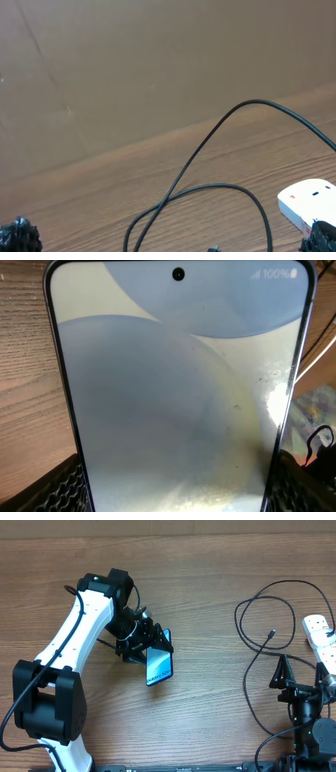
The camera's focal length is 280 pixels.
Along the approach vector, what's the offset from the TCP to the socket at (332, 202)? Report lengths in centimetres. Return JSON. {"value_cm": 13.6}
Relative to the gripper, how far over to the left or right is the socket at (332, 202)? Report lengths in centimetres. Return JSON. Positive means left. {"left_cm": -14.5}
